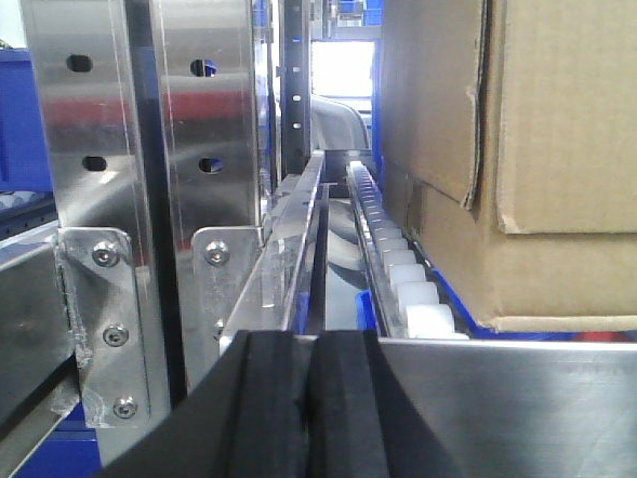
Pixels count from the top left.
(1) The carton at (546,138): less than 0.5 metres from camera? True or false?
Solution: True
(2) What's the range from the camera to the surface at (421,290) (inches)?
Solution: ~11.2 inches
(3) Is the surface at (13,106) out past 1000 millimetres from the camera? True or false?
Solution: False
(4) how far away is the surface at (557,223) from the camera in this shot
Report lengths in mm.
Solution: ~233 millimetres
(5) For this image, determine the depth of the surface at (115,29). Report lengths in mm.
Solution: ~243 millimetres
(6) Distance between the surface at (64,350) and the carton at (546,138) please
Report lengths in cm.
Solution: ~26.7 centimetres
